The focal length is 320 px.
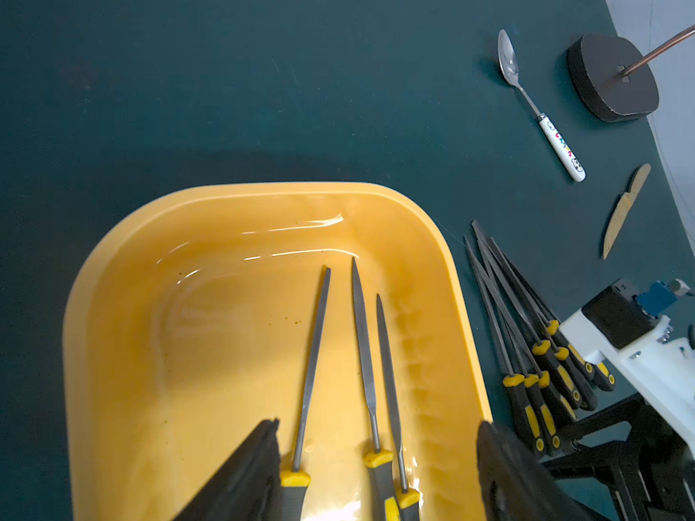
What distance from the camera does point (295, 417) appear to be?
0.605 ft

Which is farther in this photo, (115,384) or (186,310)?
(186,310)

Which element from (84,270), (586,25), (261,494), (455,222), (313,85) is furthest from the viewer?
(586,25)

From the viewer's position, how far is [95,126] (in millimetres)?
188

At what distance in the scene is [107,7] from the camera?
0.669ft

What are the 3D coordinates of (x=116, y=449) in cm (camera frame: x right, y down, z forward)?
(-8.7, 6.8, 13.4)

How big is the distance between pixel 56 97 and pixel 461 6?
36.3cm

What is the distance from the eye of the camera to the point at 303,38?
0.824ft

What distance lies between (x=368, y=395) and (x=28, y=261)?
0.589 ft

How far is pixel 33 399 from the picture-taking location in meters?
0.15

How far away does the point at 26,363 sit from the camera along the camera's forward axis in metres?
0.16

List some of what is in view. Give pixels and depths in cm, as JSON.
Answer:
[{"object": "yellow storage box", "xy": [207, 304], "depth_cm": 18.3}]

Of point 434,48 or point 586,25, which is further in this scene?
point 586,25

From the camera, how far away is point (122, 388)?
14.5 cm

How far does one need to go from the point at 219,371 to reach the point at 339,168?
146 millimetres

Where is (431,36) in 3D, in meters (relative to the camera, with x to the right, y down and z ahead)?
(0.084, -0.207, 0.308)

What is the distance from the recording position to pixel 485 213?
0.28 m

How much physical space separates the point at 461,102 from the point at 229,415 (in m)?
0.31
